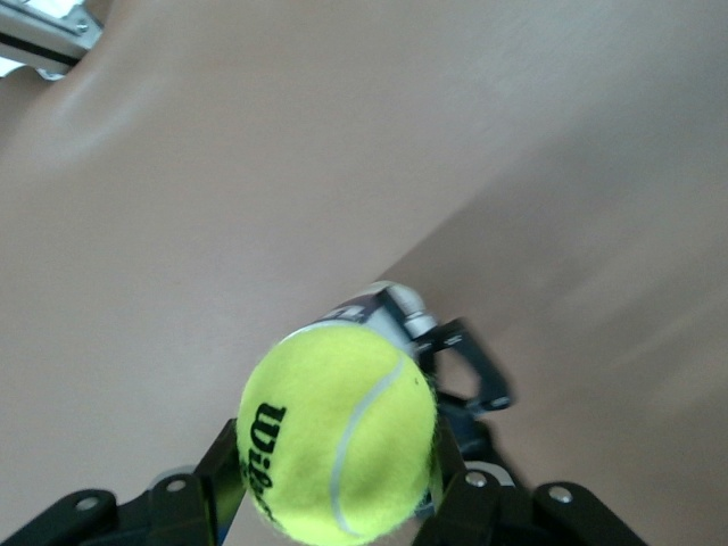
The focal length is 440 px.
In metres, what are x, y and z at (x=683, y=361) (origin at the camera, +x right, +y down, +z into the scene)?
(0.295, 0.080, 0.406)

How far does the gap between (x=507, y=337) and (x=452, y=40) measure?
0.278 metres

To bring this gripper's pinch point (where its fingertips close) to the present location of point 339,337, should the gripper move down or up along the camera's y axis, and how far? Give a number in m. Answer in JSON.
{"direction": "up", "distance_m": 0.040}

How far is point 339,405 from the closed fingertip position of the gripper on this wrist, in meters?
0.050

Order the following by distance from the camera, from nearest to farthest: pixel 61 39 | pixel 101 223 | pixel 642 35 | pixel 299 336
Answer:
pixel 299 336
pixel 642 35
pixel 61 39
pixel 101 223

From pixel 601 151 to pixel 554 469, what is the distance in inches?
12.35

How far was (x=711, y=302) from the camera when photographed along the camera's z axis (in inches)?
15.42

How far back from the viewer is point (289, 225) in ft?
1.452

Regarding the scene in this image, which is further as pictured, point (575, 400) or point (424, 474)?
point (575, 400)

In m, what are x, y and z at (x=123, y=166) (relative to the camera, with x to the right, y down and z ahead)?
(-0.255, -0.113, 0.458)

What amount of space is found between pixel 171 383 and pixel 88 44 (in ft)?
1.189

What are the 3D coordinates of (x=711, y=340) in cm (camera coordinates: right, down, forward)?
(31.5, 6.0, 39.8)

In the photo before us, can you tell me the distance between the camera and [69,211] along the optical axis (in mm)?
478

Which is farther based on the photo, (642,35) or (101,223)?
(101,223)

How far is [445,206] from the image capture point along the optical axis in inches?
16.32

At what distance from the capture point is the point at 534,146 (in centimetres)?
39.1

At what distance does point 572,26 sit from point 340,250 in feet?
0.925

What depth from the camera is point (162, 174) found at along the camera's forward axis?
1.485ft

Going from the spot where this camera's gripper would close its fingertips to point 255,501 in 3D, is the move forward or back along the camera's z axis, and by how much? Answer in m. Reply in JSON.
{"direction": "back", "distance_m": 0.038}

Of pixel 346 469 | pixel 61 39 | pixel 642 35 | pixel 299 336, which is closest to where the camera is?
pixel 346 469

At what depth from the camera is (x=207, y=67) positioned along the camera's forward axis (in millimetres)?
424

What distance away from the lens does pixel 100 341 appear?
19.89 inches

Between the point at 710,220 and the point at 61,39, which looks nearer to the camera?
the point at 710,220

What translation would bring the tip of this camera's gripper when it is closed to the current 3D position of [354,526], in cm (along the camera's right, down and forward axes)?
(0.8, 0.9, -4.4)

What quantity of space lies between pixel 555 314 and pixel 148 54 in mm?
470

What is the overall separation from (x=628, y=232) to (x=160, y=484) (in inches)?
16.21

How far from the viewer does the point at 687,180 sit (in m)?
0.376
